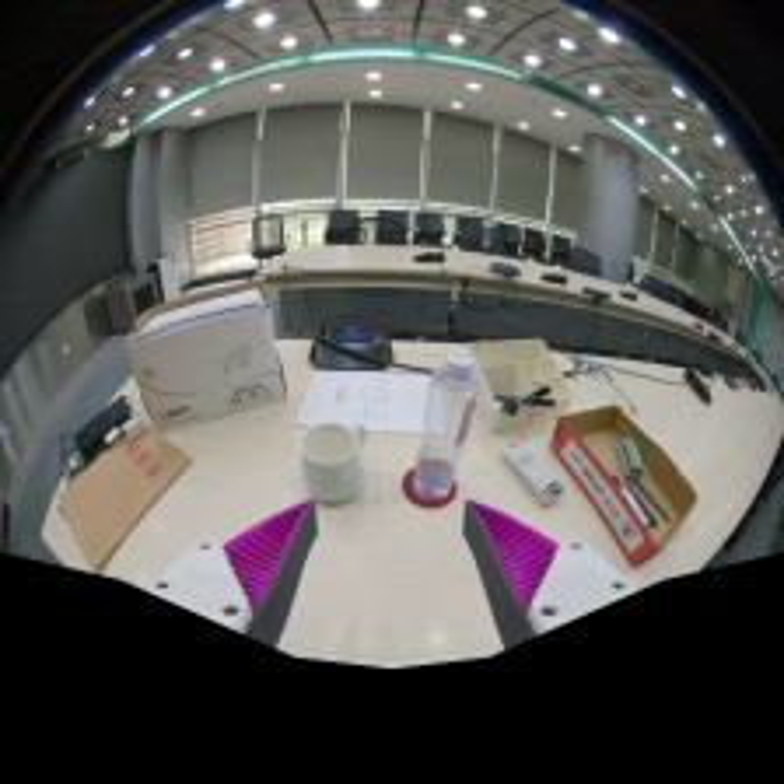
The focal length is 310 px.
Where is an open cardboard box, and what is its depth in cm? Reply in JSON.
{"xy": [624, 481], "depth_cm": 47.4}
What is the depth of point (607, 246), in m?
3.201
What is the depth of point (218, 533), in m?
0.370
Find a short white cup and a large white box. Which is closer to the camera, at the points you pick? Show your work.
Short white cup: pixel (337, 463), depth ≈ 38.9 cm
Large white box: pixel (208, 358), depth ≈ 50.1 cm
Comparison: 38.9 < 50.1
Closer: short white cup
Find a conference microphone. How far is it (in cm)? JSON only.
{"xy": [351, 348], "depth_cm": 76.5}
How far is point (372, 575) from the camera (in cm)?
35.2
